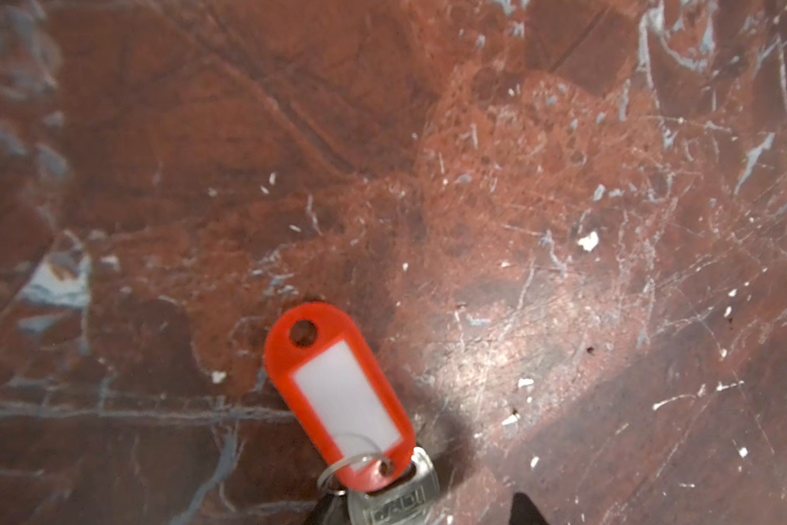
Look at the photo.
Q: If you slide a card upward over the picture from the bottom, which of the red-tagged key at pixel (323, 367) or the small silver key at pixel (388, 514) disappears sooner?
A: the small silver key
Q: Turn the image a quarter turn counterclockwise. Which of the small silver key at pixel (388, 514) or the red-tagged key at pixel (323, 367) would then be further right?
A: the small silver key
